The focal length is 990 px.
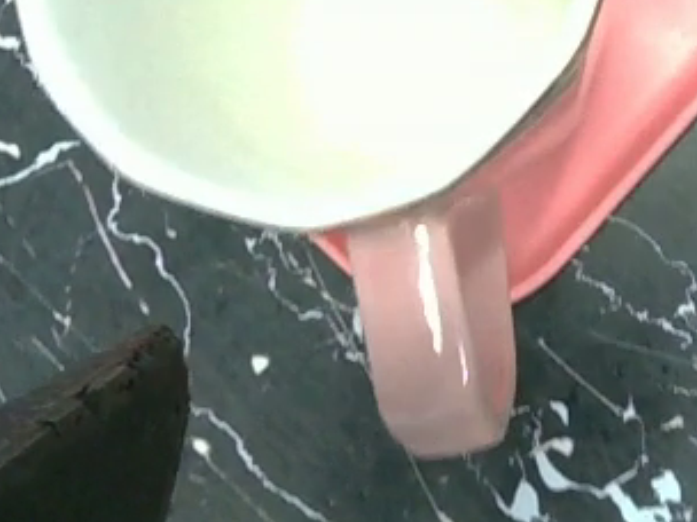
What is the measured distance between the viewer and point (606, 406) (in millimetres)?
230

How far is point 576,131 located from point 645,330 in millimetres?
49

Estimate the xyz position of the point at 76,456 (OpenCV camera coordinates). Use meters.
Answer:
(-0.029, 0.021, 0.111)

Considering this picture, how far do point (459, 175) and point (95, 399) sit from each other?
0.163 feet

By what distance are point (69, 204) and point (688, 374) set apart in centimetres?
16.1

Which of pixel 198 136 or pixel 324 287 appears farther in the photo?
pixel 324 287

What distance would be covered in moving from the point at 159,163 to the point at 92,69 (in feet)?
0.05

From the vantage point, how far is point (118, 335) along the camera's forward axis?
0.865ft

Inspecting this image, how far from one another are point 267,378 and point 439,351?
0.402ft

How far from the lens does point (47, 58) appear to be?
13.5cm

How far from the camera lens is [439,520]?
243 millimetres

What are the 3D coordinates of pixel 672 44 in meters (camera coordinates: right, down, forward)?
(0.074, -0.050, 0.219)

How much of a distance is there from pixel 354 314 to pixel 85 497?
0.14 m

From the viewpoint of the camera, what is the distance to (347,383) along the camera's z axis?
24.8 centimetres

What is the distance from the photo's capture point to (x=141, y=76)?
13.5 cm

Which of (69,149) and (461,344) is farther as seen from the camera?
(69,149)

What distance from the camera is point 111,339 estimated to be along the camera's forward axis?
264mm

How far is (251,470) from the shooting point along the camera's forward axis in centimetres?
25.6

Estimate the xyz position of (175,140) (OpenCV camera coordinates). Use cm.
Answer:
(-2.2, -1.6, 13.3)

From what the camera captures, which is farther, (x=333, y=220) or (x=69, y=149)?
(x=69, y=149)

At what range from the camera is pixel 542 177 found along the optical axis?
0.750 feet
